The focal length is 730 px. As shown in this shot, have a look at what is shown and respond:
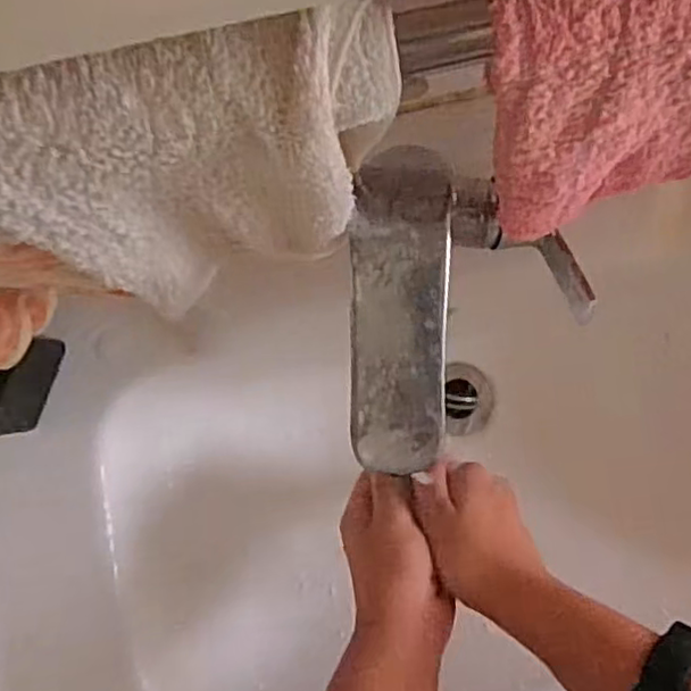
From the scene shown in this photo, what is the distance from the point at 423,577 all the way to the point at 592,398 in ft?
0.755

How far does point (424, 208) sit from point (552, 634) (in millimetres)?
265

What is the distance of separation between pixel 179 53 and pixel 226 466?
1.377ft

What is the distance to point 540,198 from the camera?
1.057 ft

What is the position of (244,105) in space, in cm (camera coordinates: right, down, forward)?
(-2.7, -6.8, 21.2)

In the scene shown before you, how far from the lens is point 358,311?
0.298 metres

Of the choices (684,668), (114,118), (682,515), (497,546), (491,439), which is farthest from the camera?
(491,439)

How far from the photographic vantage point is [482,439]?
623 millimetres

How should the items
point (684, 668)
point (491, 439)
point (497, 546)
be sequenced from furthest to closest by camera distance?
point (491, 439) > point (497, 546) > point (684, 668)

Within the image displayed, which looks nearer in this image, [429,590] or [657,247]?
[429,590]

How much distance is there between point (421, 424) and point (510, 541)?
18.2 cm

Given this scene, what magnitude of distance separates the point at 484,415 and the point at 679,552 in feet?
0.623

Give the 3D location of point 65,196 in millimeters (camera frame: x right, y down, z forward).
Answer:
(-83, -46, 240)

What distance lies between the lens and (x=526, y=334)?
60.8 centimetres

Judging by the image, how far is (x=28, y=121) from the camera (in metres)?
0.215

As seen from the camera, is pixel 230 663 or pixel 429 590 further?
pixel 230 663

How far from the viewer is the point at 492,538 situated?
44.3 centimetres

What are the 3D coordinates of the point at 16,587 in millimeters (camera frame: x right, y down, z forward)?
(-225, 170, 559)

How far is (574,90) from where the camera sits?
0.228 metres

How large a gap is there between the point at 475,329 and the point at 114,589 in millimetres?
340

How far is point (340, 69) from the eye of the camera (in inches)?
8.18

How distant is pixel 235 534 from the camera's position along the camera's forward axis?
58.2 cm

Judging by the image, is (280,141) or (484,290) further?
(484,290)
